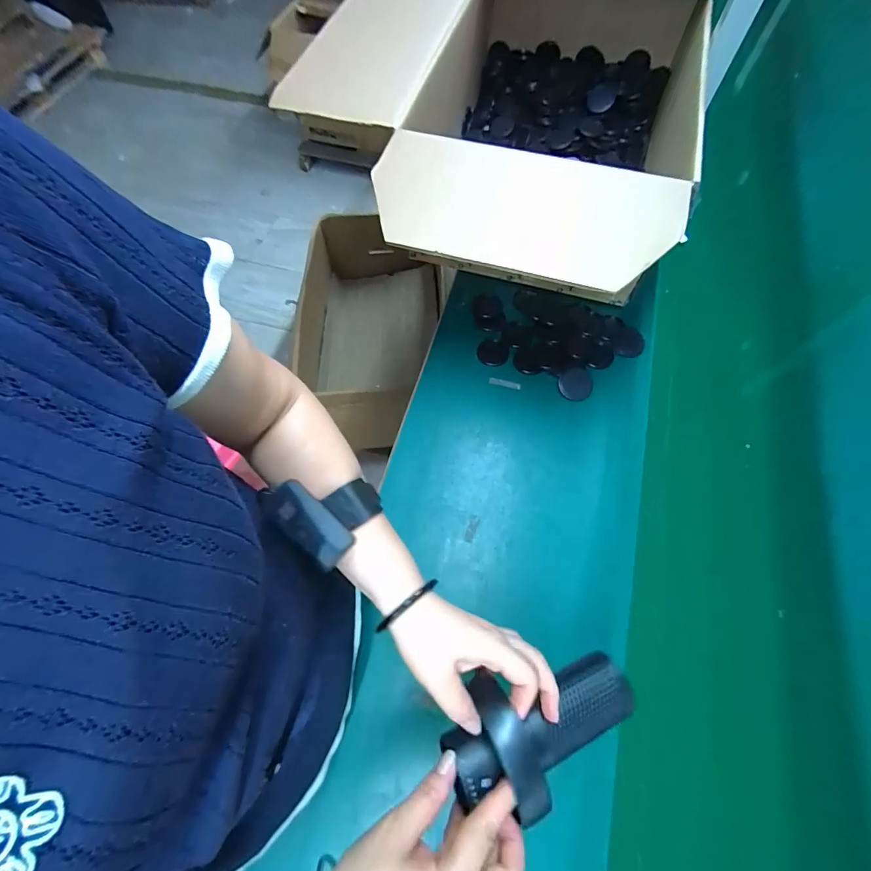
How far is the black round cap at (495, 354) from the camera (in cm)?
63.9
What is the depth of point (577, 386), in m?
0.60
